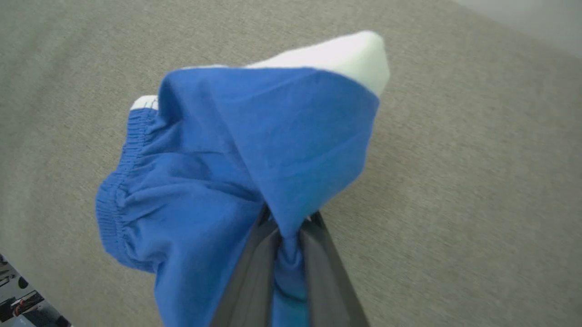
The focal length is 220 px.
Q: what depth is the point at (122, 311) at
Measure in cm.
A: 18.4 centimeters.
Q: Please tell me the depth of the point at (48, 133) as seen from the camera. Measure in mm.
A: 209 millimeters.
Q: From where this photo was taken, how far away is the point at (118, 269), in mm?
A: 185 millimeters.
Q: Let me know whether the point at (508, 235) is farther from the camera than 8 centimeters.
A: Yes.
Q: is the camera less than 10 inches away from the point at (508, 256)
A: Yes.
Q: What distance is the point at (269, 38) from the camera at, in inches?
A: 8.6 inches.
